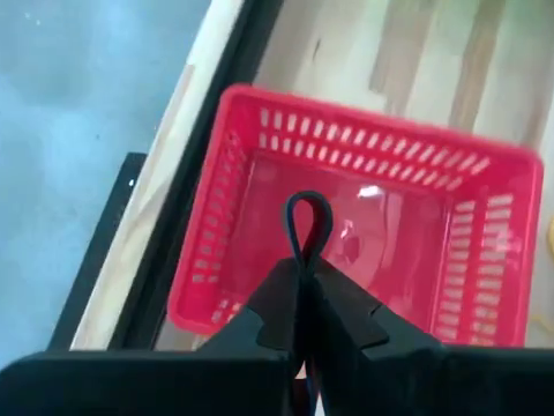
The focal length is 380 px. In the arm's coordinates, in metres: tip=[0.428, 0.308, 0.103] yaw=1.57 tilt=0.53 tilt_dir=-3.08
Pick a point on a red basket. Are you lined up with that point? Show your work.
Red basket: at (432, 190)
Where the gripper would land: (295, 277)
Error right in the image: about 0.079 m
Error up in the image: about 0.048 m
Image right, in the arm's axes = (cos(yaw), sin(yaw)) = (cos(1.57), sin(1.57)) = (0.001, 1.000)
Image up, in the arm's axes = (-sin(yaw), cos(yaw)) = (-1.000, 0.001)
Move = error right * image right + error up * image up = 0.079 * (0.001, 1.000) + 0.048 * (-1.000, 0.001) = (-0.048, 0.079) m
Target = tip + move = (0.428, 0.308) + (-0.048, 0.079) = (0.380, 0.387) m
Distance to move = sqrt((-0.048)^2 + 0.079^2) = 0.092 m
Lined up (within 0.02 m)? 0.092 >= 0.02, so no
